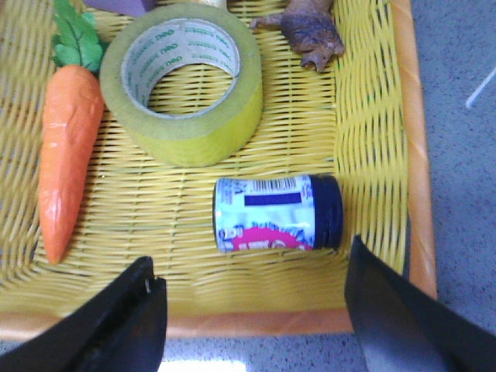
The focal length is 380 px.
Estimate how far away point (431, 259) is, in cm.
21.1
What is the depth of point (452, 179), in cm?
28.9
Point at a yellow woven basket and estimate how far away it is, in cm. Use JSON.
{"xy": [349, 122], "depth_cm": 28.4}
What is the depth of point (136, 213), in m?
0.282
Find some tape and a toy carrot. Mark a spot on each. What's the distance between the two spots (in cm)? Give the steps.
Tape: pixel (178, 35), depth ≈ 28.7 cm
Toy carrot: pixel (73, 110), depth ≈ 27.4 cm
Difference across the image ≈ 9.4 cm
Depth difference = 28.7 − 27.4 = 1.3 cm
Total distance = √(difference across the image² + depth difference²) = √(9.4² + 1.3²) = 9.5 cm
